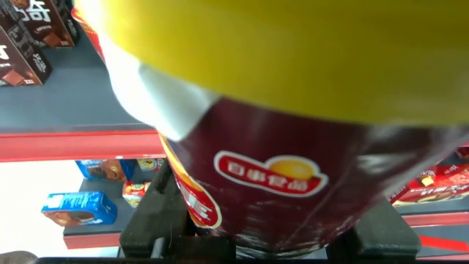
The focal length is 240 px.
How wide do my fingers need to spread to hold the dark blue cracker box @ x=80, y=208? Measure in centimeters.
8.5 centimeters

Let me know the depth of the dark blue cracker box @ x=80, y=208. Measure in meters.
0.564 meters

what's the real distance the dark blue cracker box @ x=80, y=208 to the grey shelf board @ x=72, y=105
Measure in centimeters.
35.0 centimeters

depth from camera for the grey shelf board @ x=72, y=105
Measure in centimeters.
32.9 centimeters

